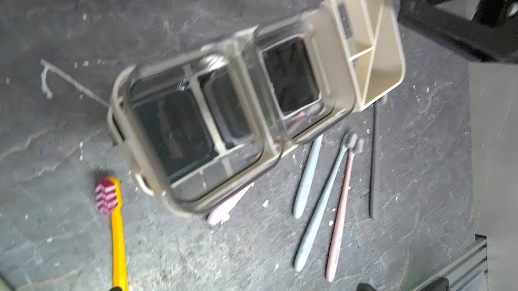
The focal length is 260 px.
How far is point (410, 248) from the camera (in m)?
0.444
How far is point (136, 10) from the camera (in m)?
0.220
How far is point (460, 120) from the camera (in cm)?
53.9
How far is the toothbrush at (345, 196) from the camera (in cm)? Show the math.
Real size ≈ 18.5 cm
Endpoints: (327, 280), (358, 139)
Size in the image = √((358 - 327)² + (280 - 139)²) = 144 px
Distance from the camera = focal length × real size / size in the image = 260 × 18.5 / 144 = 33.4 cm
